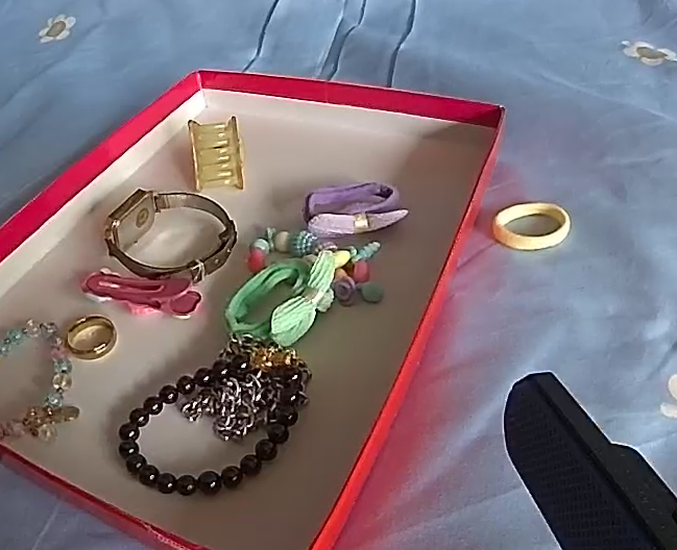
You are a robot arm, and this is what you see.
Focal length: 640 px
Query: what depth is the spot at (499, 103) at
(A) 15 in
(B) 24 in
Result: A
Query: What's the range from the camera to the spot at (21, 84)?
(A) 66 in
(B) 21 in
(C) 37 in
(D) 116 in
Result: B
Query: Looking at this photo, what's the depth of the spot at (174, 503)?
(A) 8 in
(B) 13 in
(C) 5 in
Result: A
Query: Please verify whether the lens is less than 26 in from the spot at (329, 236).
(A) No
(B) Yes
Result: B
